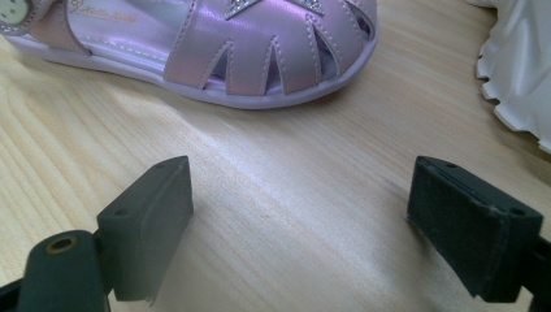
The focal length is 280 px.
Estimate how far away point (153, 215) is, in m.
0.07
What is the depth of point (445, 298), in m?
0.09
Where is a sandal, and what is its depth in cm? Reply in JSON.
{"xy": [239, 53], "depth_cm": 10.4}
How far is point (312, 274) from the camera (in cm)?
9.3
